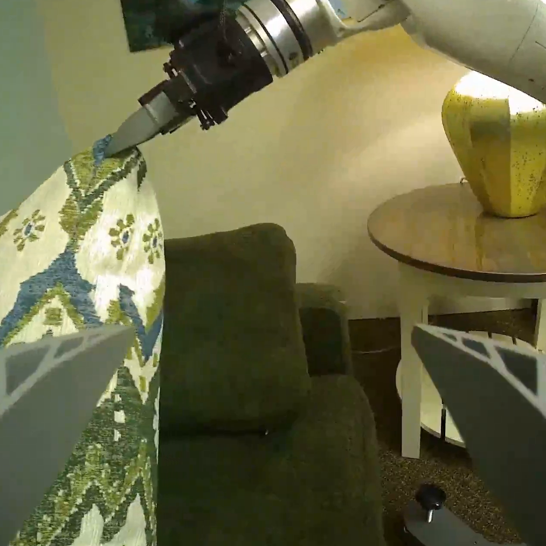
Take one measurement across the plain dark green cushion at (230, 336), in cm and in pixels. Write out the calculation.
Physical size ≈ 27.3 cm
Opposite edges: (223, 232), (237, 431)
Apparent size = √((237 − 223)² + (431 − 232)²) = 199 px
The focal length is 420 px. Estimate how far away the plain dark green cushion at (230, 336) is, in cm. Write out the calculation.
Depth = focal length × physical size ÷ apparent size = 420 × 27.3 ÷ 199 = 57.6 cm
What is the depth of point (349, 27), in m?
0.369
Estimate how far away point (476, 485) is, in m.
0.950
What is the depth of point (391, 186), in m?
1.510
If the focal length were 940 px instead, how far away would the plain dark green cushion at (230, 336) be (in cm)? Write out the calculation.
Depth = focal length × physical size ÷ apparent size = 940 × 27.3 ÷ 199 = 129.0 cm
